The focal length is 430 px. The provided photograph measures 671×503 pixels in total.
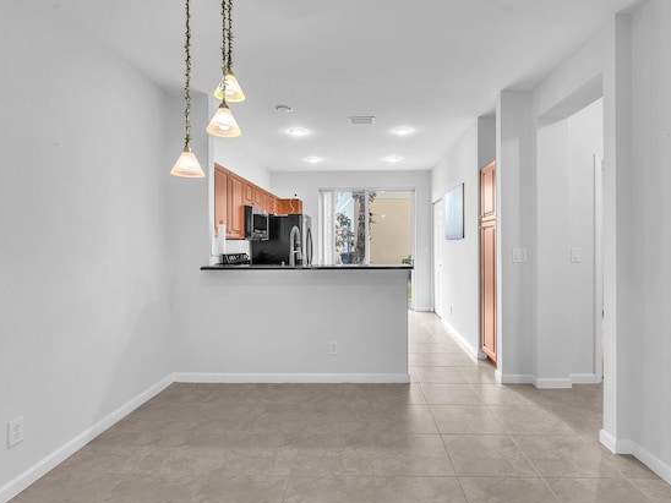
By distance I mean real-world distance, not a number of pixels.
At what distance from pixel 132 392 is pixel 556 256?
3.49 meters

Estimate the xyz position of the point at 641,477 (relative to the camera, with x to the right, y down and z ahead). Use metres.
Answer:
(1.55, 1.15, 2.08)

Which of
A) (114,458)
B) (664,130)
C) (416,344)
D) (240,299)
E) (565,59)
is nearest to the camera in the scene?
(664,130)

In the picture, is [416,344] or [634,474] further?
[416,344]

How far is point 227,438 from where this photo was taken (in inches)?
105

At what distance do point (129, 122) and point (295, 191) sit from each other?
446 centimetres

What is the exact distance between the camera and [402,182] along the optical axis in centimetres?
745

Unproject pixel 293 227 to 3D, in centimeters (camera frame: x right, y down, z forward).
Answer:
(-43, -25, 445)

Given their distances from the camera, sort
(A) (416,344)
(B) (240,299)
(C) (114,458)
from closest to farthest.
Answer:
(C) (114,458) < (B) (240,299) < (A) (416,344)

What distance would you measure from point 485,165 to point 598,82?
1677 millimetres

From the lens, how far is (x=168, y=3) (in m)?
2.36

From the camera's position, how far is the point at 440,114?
4.20m

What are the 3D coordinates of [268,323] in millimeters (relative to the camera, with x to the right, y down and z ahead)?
(-590, 645, 3823)

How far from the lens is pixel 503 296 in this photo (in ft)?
11.9

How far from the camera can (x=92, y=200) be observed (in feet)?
9.01

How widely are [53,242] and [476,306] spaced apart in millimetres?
3711

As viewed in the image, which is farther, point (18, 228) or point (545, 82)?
point (545, 82)

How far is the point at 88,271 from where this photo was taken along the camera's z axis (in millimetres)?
2709

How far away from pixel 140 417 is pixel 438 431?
2.07 m

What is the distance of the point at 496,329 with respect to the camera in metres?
3.87

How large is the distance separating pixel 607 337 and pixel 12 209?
324 centimetres

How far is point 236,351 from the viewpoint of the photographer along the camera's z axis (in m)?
3.84

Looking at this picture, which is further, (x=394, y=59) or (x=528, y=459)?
(x=394, y=59)
